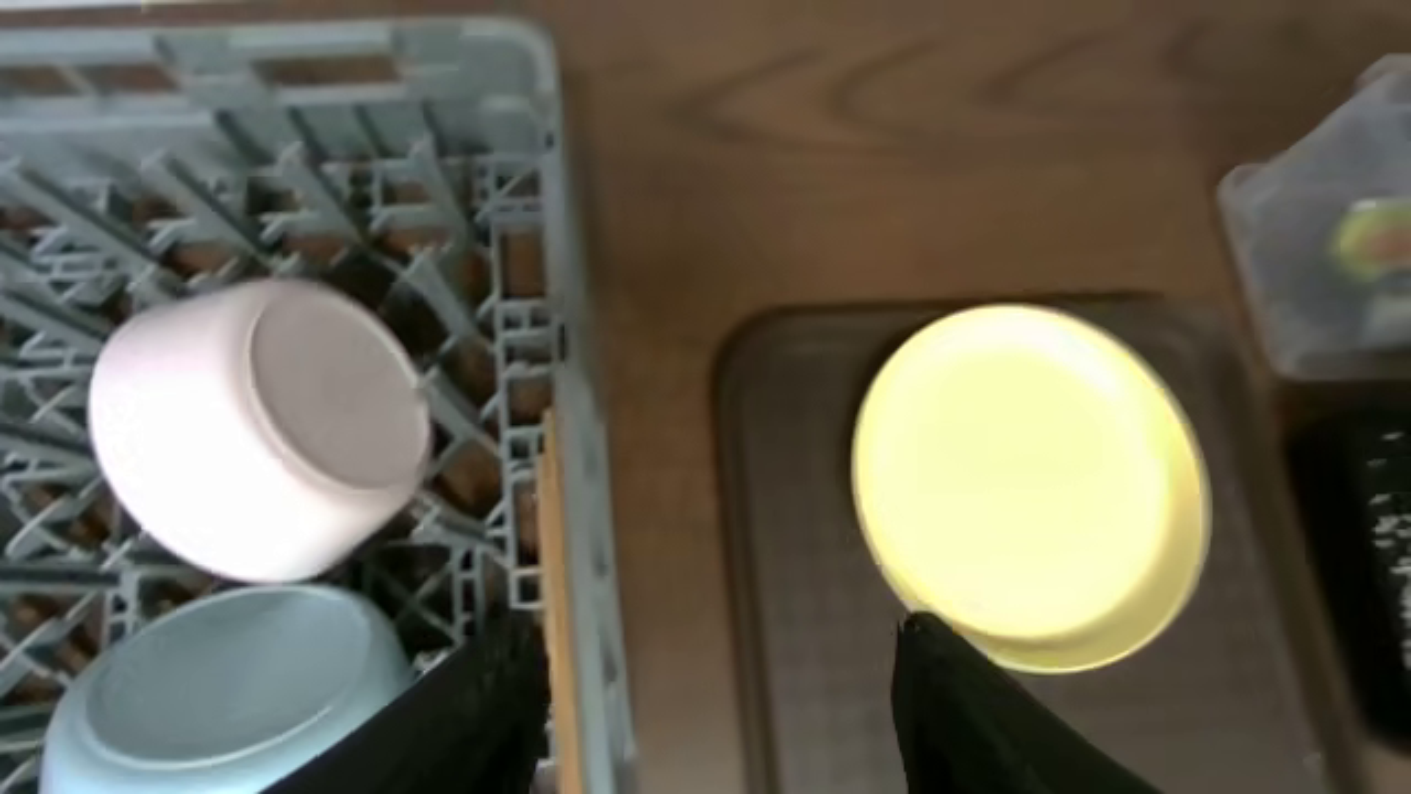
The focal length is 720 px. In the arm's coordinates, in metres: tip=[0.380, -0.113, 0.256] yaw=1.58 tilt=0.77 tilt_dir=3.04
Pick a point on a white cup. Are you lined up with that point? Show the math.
White cup: pixel (261, 417)
Where the gripper would land if it went straight down: (648, 631)
Offset right in the image ≈ -0.130 m
Offset up in the image ≈ 0.066 m
Image right, in the arm's axes = (cos(yaw), sin(yaw)) = (cos(1.58), sin(1.58)) = (-0.009, 1.000)
Image up, in the arm's axes = (-sin(yaw), cos(yaw)) = (-1.000, -0.009)
Move = offset right * image right + offset up * image up = -0.130 * (-0.009, 1.000) + 0.066 * (-1.000, -0.009) = (-0.065, -0.131) m
New position = tip + move = (0.380, -0.113) + (-0.065, -0.131) = (0.315, -0.244) m
Distance to move = sqrt((-0.065)^2 + (-0.131)^2) = 0.146 m
Lined up (within 0.02 m)? 0.146 >= 0.02, so no
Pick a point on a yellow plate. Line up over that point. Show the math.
Yellow plate: pixel (1030, 492)
Where the gripper would land if it went straight down: (648, 631)
Offset right in the image ≈ 0.198 m
Offset up in the image ≈ 0.070 m
Image right, in the arm's axes = (cos(yaw), sin(yaw)) = (cos(1.58), sin(1.58)) = (-0.009, 1.000)
Image up, in the arm's axes = (-sin(yaw), cos(yaw)) = (-1.000, -0.009)
Move = offset right * image right + offset up * image up = 0.198 * (-0.009, 1.000) + 0.070 * (-1.000, -0.009) = (-0.072, 0.197) m
New position = tip + move = (0.380, -0.113) + (-0.072, 0.197) = (0.308, 0.084) m
Distance to move = sqrt((-0.072)^2 + 0.197^2) = 0.210 m
Lined up to begin with (within 0.02 m)? 0.210 >= 0.02, so no
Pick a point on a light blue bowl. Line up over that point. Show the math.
Light blue bowl: pixel (203, 709)
Where the gripper would land if it went straight down: (648, 631)
Offset right in the image ≈ -0.140 m
Offset up in the image ≈ -0.024 m
Image right, in the arm's axes = (cos(yaw), sin(yaw)) = (cos(1.58), sin(1.58)) = (-0.009, 1.000)
Image up, in the arm's axes = (-sin(yaw), cos(yaw)) = (-1.000, -0.009)
Move = offset right * image right + offset up * image up = -0.140 * (-0.009, 1.000) + (-0.024) * (-1.000, -0.009) = (0.025, -0.140) m
New position = tip + move = (0.380, -0.113) + (0.025, -0.140) = (0.405, -0.253) m
Distance to move = sqrt(0.025^2 + (-0.140)^2) = 0.142 m
Lined up to begin with (within 0.02 m)? 0.142 >= 0.02, so no
